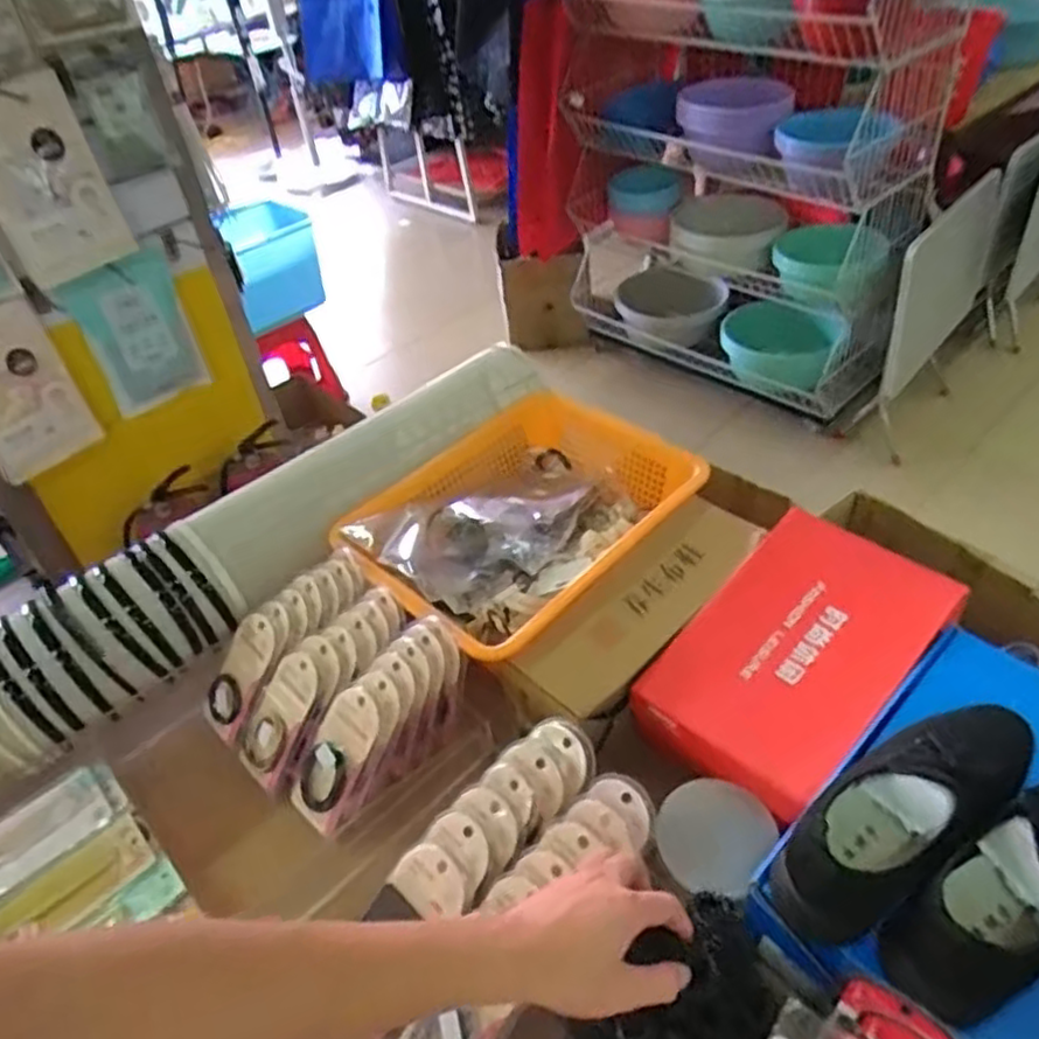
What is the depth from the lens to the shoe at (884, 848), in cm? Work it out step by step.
Opposite edges: (785, 922), (1016, 712)
Physical size across the view ≈ 22.8 cm
Size in the image = √((1016 − 785)² + (922 − 712)²) = 312 px
Focal length ≈ 790 px
Distance = focal length × physical size / size in the image = 790 × 22.8 / 312 = 57.7 cm
